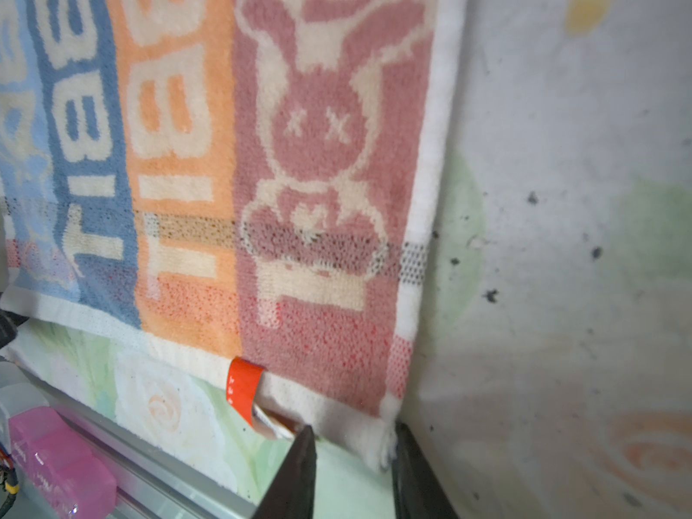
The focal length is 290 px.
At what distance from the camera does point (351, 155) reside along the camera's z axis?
82 millimetres

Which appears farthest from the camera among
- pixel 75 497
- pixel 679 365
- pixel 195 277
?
pixel 75 497

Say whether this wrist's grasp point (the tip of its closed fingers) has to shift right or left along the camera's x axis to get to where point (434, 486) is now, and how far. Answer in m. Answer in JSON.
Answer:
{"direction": "right", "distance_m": 0.019}

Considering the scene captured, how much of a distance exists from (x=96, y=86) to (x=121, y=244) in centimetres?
6.1

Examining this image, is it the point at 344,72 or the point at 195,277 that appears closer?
the point at 344,72

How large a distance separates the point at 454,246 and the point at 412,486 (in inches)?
2.14

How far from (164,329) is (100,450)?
142mm

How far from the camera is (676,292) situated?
58 mm

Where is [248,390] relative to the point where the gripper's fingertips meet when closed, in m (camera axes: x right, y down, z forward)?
(-0.037, -0.009, 0.016)

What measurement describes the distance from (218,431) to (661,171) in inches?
6.74

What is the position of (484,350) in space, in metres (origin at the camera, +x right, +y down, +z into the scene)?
(0.037, 0.023, 0.077)

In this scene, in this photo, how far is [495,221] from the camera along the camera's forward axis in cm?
7.1

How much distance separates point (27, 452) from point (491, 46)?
325 mm

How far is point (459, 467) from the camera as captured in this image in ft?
0.277

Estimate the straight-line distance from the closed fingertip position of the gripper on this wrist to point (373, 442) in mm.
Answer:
8

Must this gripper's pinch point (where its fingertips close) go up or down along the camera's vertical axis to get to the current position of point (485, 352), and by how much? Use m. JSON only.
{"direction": "up", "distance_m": 0.032}

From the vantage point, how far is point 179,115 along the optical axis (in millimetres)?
108

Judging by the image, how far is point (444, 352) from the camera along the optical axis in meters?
0.082

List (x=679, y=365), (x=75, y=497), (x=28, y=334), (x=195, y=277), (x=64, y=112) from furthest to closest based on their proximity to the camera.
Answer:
1. (x=28, y=334)
2. (x=75, y=497)
3. (x=64, y=112)
4. (x=195, y=277)
5. (x=679, y=365)

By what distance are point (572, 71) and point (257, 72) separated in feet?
0.267

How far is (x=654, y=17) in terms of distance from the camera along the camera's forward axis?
0.055 metres

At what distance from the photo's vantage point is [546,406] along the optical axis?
0.072 m

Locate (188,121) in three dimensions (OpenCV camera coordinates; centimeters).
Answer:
(-5.5, -4.5, 10.6)

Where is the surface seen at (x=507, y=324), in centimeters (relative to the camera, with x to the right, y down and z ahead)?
(4.2, 1.6, 7.3)

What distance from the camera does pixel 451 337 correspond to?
8.0 centimetres

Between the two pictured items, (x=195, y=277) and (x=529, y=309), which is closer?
(x=529, y=309)
